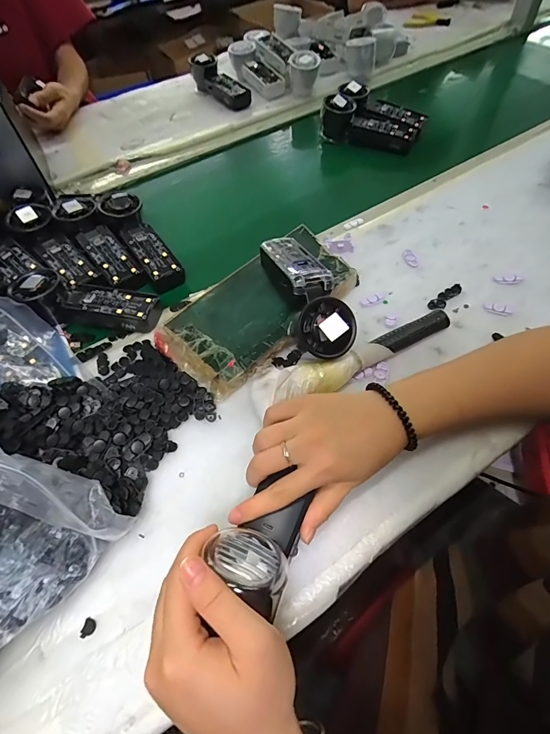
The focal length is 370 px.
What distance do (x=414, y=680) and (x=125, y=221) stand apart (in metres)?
0.66

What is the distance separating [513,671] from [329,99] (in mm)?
779

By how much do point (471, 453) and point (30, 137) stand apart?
0.83 meters

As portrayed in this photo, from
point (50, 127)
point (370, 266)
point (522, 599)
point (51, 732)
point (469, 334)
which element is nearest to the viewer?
point (51, 732)

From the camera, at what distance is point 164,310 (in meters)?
0.45

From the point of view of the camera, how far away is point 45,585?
26.0cm

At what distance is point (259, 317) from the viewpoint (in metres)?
0.40

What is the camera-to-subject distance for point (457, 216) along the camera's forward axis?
0.49 m

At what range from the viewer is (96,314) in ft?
1.37

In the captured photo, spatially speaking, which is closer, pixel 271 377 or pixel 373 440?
pixel 373 440

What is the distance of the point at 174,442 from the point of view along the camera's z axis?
0.35 m

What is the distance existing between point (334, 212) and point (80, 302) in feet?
1.78

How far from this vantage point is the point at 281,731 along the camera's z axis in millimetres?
190

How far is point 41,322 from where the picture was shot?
383 mm

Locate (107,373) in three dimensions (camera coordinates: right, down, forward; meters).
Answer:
(-0.180, 0.007, 0.395)

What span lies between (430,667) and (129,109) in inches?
41.09

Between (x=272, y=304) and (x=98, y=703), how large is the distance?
1.171ft

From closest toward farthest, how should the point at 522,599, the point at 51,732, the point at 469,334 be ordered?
the point at 51,732 → the point at 522,599 → the point at 469,334

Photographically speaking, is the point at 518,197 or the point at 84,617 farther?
the point at 518,197

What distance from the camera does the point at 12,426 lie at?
33.1 centimetres

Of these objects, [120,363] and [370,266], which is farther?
[370,266]

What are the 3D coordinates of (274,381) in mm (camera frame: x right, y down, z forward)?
(0, 14, 337)

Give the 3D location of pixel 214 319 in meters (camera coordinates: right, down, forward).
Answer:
(-0.066, -0.051, 0.399)
